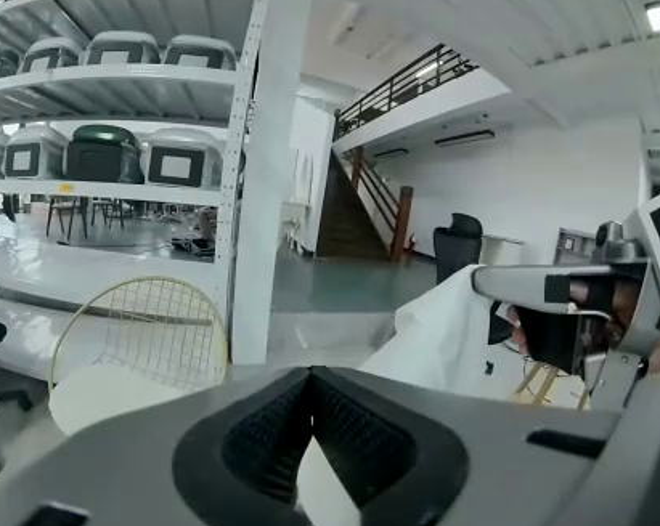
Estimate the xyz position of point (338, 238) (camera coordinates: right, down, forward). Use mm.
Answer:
(142, -425, 4165)

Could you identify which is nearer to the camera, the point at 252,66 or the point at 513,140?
the point at 252,66

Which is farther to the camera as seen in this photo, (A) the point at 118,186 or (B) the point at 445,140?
(B) the point at 445,140

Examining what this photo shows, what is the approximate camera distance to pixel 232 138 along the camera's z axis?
69.8 centimetres

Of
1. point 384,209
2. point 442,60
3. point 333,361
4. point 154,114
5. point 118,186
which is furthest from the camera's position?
point 384,209

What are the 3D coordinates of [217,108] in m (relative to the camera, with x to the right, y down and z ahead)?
(-0.523, -0.735, 0.944)

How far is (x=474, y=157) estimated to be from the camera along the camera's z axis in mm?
3837

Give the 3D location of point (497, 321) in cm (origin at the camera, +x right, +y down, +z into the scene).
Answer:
(117.6, 42.2, 154.8)

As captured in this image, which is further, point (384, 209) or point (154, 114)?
point (384, 209)

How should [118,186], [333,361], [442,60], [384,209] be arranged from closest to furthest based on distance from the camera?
[118,186] → [333,361] → [442,60] → [384,209]

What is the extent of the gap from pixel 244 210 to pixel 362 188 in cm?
485.0

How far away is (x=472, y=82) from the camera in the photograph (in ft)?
7.89

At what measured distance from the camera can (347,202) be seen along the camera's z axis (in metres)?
5.07

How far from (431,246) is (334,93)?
5753mm

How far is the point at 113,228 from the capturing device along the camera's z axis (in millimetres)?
3222

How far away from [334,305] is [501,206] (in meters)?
3.32

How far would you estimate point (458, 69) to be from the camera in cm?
292.5

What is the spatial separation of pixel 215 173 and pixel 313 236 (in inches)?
101.87

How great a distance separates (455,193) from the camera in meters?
4.28

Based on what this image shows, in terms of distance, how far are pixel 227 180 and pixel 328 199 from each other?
108.38 inches

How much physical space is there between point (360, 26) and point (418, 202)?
5216mm

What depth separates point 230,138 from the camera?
69.6cm

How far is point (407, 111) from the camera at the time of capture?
3.71 metres
